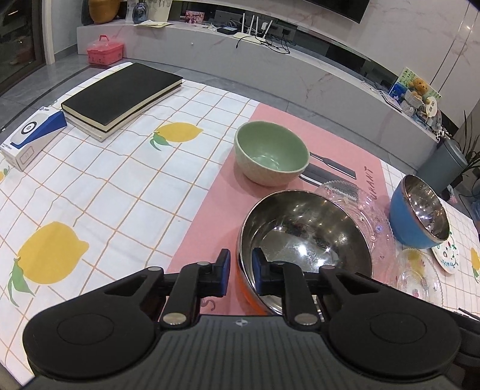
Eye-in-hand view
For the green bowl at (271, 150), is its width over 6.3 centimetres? Yes.
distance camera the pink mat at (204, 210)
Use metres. 0.250
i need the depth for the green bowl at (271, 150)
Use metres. 0.301
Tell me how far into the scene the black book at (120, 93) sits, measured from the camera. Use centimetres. 31.5
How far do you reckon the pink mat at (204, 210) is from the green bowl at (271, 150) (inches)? 5.0
